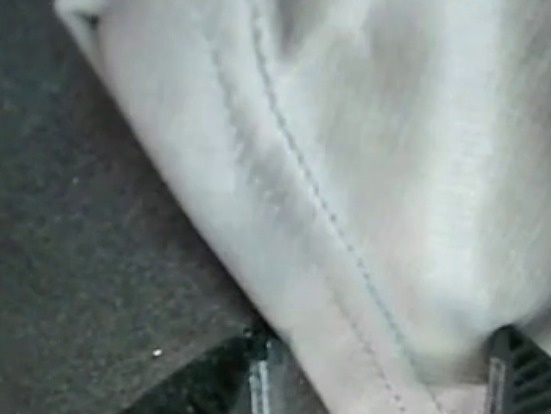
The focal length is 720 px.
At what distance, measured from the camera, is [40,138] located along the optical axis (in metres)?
0.117

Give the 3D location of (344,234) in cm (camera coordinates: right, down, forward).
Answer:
(1.1, 0.5, 11.8)

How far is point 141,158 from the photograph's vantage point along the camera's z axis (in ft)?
0.383

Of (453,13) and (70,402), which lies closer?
(453,13)

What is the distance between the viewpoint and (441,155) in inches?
4.27

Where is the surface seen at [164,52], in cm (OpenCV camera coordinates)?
(-1.6, -2.2, 10.3)

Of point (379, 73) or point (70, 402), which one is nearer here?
point (379, 73)

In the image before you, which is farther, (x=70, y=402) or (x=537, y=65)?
(x=70, y=402)

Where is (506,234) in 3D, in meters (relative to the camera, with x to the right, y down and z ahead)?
(0.037, 0.004, 0.115)

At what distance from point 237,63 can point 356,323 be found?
5.2 centimetres

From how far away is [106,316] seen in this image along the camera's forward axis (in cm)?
13.3

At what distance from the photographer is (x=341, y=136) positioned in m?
0.108

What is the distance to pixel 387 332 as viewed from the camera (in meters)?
0.128

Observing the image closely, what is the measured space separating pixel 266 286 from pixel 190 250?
1.5 centimetres

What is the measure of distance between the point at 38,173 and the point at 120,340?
0.117ft

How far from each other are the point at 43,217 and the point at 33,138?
14 mm

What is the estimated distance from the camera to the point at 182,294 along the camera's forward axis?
0.424 ft

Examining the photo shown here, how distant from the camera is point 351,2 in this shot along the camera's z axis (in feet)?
0.335

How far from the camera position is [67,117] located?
11.5cm

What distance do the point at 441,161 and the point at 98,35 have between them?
54 millimetres

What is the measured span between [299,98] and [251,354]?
43 millimetres
